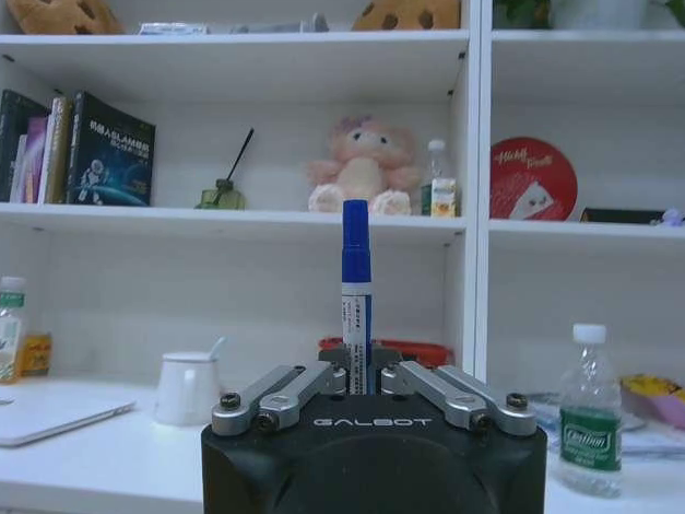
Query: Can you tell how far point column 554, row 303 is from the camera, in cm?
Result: Approx. 86.2 centimetres
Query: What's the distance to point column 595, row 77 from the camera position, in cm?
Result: Approx. 78.7 centimetres
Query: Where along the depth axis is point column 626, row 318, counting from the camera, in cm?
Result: Approx. 84.4 centimetres
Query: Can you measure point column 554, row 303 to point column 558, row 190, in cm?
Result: Approx. 22.6 centimetres
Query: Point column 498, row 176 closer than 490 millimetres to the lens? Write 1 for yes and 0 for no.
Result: 0
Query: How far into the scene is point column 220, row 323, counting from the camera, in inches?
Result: Approx. 36.1 inches
